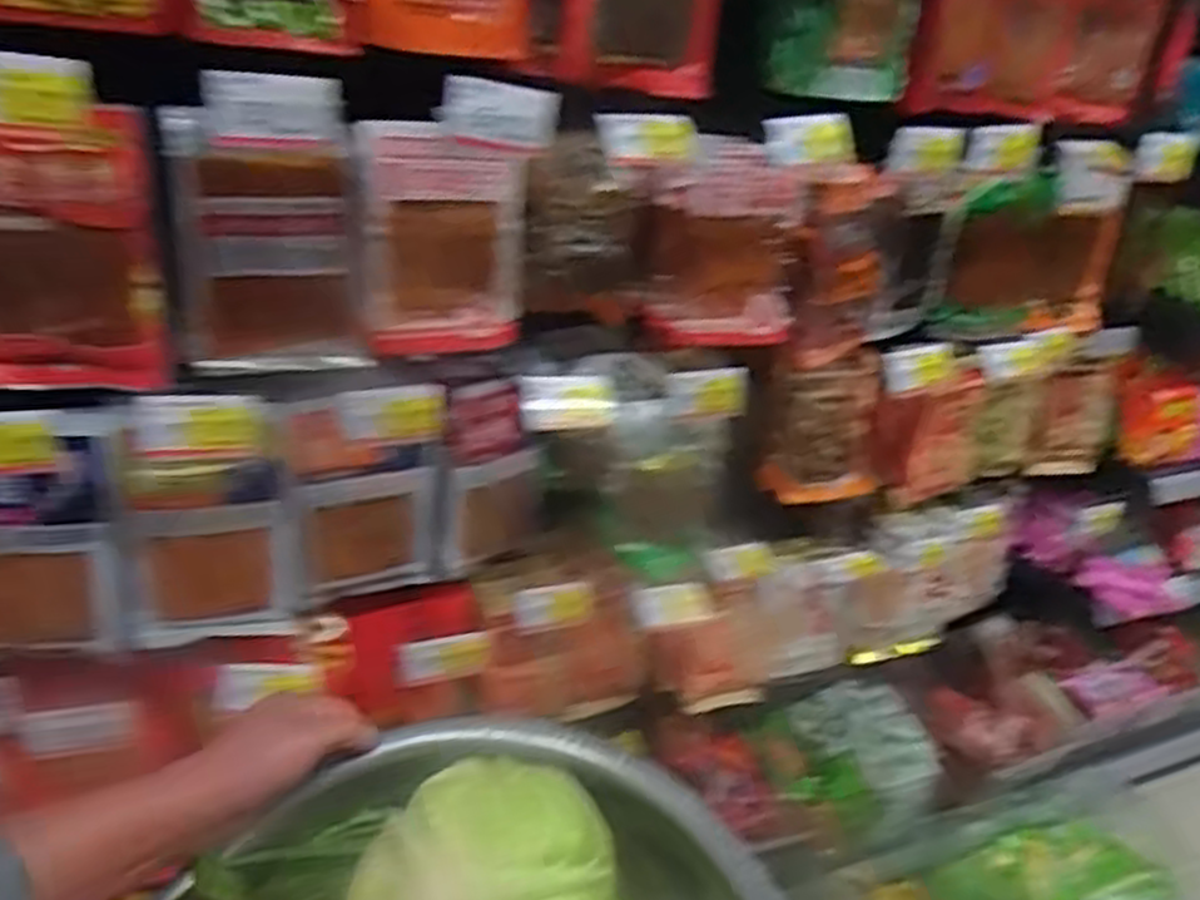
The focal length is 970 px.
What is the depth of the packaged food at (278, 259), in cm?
99.0
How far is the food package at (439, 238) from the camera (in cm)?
109.4
